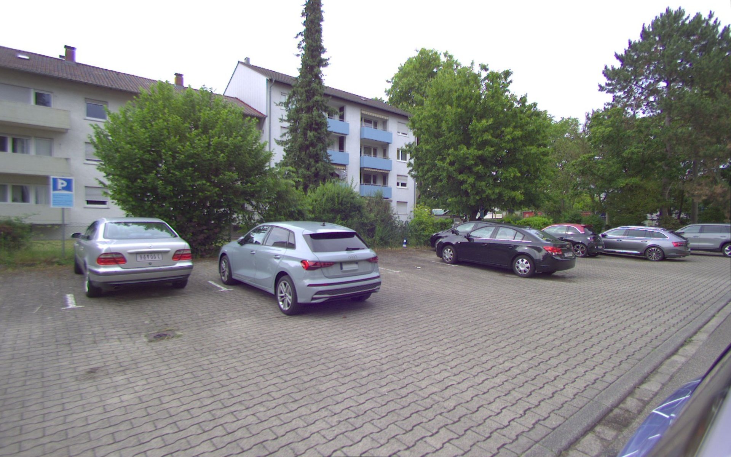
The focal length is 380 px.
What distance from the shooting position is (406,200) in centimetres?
4136

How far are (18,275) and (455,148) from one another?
18880mm

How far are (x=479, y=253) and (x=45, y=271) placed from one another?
11.7m

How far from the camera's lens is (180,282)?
761cm

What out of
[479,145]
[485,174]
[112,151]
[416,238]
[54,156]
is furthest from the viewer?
[54,156]

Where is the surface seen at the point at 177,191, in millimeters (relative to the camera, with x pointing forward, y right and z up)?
(11042, -5363, 906)

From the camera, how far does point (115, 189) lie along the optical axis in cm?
1046

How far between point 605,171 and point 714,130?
20.6ft

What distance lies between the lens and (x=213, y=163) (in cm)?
1103

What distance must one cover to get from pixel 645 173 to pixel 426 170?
16.9 m

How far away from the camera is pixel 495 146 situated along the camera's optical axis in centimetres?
1949

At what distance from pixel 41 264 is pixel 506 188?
63.3 feet

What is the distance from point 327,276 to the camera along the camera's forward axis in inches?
234

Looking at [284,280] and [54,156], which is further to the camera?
[54,156]

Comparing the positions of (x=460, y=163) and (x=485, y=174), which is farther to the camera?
(x=485, y=174)

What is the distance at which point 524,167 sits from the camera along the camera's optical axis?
784 inches

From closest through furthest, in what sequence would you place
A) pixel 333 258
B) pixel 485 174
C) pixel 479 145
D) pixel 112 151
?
pixel 333 258
pixel 112 151
pixel 479 145
pixel 485 174

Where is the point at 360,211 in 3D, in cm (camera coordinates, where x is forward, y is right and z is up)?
(1655, 0, 52)

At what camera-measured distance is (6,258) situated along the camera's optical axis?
9362 mm

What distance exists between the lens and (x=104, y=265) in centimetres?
621

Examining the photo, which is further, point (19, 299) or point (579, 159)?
point (579, 159)

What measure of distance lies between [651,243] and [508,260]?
1060 cm

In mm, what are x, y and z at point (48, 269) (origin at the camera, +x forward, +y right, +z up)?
(9115, -7521, -1057)
